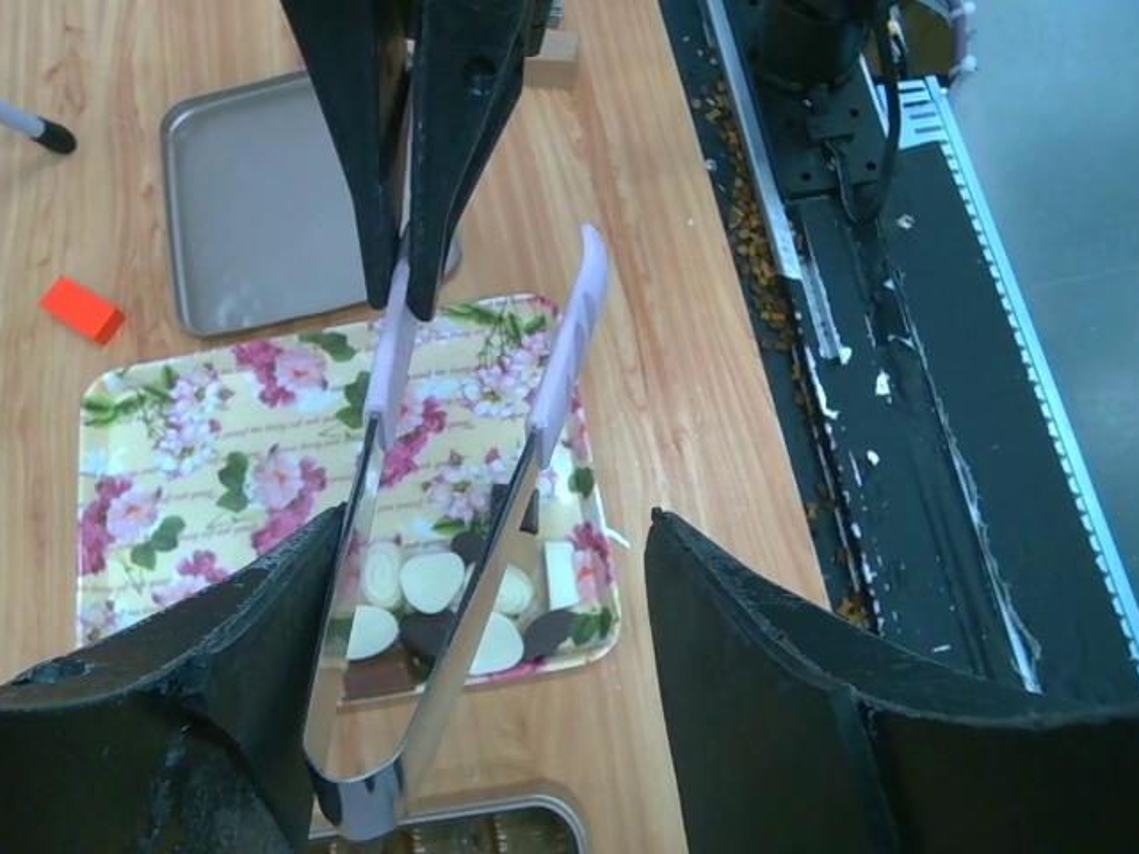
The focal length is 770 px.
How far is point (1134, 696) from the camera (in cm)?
37.8
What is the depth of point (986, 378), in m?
0.432
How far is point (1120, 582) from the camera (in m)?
0.395
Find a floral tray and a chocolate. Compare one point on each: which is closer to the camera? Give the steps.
Floral tray: pixel (223, 427), depth ~ 46.4 cm
Chocolate: pixel (547, 632), depth ~ 40.0 cm
Compare the depths: 40.0 < 46.4
Closer: chocolate
